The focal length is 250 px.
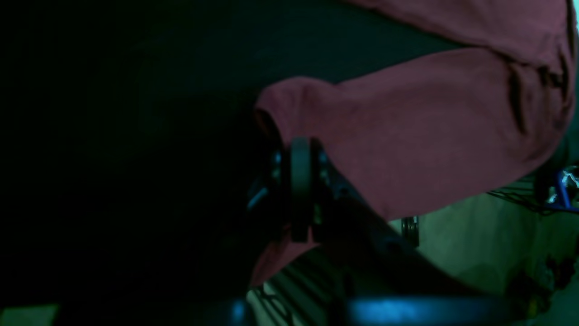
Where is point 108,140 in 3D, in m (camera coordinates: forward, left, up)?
(0.094, 0.072, 0.010)

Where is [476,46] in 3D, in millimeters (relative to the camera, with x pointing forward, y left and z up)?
(208, -156, 102)

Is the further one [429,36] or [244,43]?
[429,36]

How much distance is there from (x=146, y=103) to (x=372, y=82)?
13.2 cm

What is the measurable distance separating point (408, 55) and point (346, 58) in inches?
2.27

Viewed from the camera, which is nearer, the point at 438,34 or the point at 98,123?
the point at 98,123

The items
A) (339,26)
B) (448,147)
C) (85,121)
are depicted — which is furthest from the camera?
(448,147)

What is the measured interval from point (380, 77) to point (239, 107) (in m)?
0.102

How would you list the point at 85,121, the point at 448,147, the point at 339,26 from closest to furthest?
the point at 85,121, the point at 339,26, the point at 448,147

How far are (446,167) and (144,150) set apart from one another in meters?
0.221

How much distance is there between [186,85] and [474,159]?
0.246 metres

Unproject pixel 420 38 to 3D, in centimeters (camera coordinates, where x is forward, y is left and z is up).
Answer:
(17.9, -9.2, 9.3)

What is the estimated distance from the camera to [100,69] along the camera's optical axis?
0.299 feet

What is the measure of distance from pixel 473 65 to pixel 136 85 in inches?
9.81

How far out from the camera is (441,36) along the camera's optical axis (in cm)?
18.8

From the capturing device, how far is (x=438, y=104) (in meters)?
0.196

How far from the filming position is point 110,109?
0.307 ft

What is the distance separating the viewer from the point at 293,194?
0.314ft

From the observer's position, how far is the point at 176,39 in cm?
10.2

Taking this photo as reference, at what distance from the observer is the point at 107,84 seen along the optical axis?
0.303 ft

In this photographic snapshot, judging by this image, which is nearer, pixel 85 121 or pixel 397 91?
pixel 85 121

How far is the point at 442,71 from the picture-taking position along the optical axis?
0.193m

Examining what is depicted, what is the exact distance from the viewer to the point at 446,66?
0.195 metres
